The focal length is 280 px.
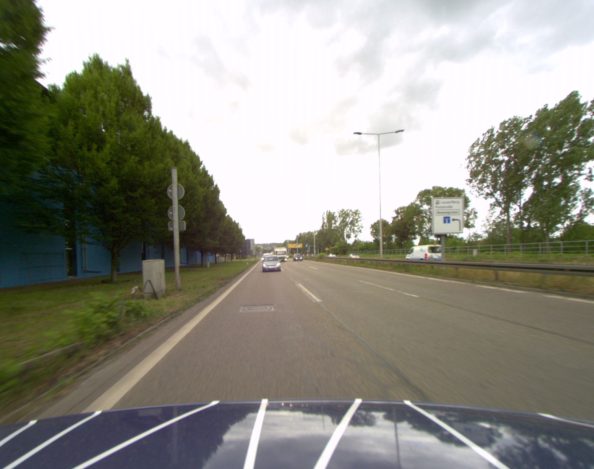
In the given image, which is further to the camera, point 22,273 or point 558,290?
point 22,273

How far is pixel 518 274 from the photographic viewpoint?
11037 mm

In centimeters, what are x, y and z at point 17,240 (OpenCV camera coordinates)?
(-1718, 30, 1512)

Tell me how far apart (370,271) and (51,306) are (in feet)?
66.3

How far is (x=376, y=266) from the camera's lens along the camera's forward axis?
24.4 m

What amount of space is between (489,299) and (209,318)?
8.99 meters

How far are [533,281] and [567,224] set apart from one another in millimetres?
39808

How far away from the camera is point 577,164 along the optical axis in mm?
32826

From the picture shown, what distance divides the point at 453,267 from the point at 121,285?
18.1 metres

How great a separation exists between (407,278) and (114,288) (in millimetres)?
16655

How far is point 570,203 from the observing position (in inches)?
1601

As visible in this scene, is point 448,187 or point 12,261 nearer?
point 12,261

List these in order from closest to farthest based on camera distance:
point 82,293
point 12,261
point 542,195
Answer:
1. point 82,293
2. point 12,261
3. point 542,195

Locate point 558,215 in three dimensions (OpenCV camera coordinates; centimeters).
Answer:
(2691, -175, 3276)

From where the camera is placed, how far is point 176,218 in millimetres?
12076

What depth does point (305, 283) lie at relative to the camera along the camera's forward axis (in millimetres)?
15983

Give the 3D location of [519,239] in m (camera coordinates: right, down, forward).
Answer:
(28.47, 0.99, 39.91)

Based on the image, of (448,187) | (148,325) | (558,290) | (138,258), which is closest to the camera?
(148,325)

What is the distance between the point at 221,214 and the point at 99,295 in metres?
20.7

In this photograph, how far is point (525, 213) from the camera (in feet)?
131

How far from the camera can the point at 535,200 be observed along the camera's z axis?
35831mm

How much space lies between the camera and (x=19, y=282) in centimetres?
1489

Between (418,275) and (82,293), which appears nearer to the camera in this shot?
(82,293)
